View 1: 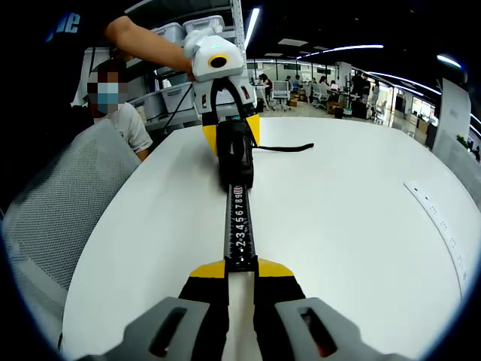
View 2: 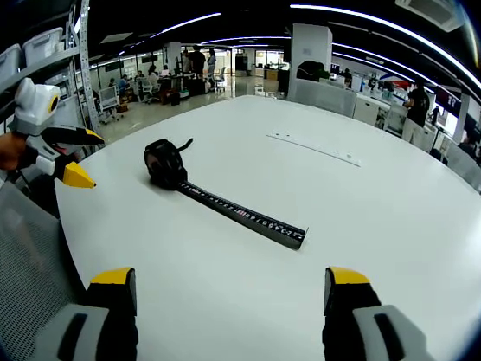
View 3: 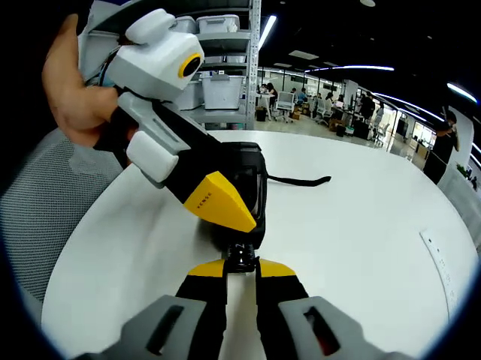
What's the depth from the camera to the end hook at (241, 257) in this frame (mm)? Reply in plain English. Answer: Estimated at 114 mm.
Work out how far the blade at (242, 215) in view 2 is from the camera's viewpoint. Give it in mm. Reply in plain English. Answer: Depth: 271 mm.
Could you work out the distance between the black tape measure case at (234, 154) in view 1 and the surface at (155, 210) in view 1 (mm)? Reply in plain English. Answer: ~137 mm
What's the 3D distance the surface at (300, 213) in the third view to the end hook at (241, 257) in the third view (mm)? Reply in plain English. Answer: Estimated: 110 mm.
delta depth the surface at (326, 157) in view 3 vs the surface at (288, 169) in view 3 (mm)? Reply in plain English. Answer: Estimated 70 mm.
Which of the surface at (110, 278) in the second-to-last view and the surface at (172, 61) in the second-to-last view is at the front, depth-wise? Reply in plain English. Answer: The surface at (110, 278) in the second-to-last view, it seems.
